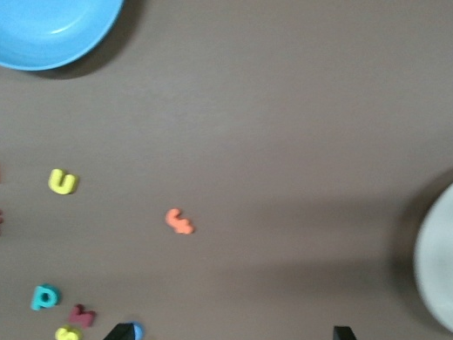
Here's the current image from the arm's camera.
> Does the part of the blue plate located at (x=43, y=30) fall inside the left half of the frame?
yes
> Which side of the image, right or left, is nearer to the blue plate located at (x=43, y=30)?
left
